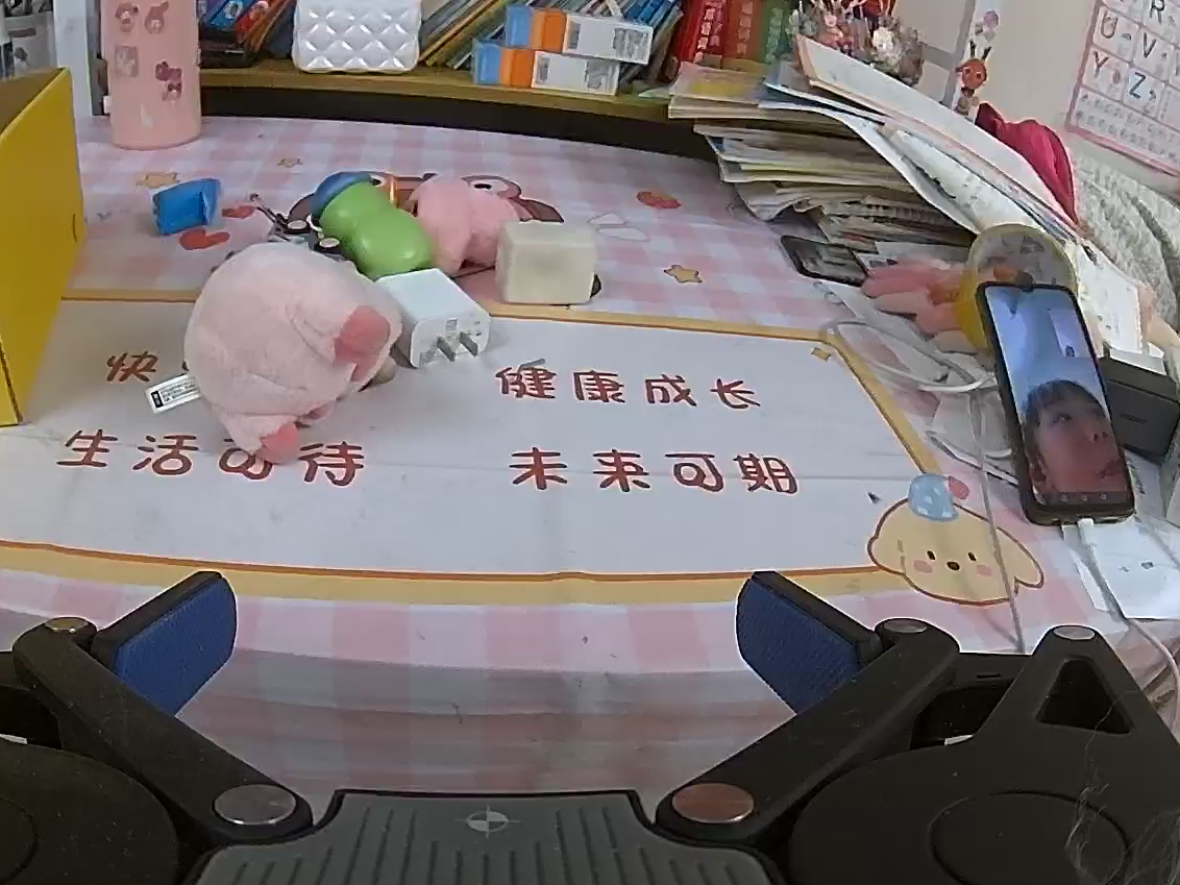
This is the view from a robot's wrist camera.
- Is the pink plush pig at <281, 347>'s center x pixel coordinate greater than the smaller pink plush at <464, 217>'s?
- no
- Consider two claims. First: the pink plush pig at <281, 347> is farther from the lens than the smaller pink plush at <464, 217>. Second: the smaller pink plush at <464, 217> is farther from the lens than the pink plush pig at <281, 347>. Which one is wrong, the first claim or the second claim?
- the first claim
- Would it be false to say the cream cube at <547, 261> is to the right of the blue cap at <187, 207> from the camera's view?
- no
- If I'm facing the camera, should I look to my left or right of the blue cap at <187, 207> to find the white charger plug at <433, 321>?
- left
- Would the test x < width / 2 evaluate to true for the pink plush pig at <281, 347>?
- yes
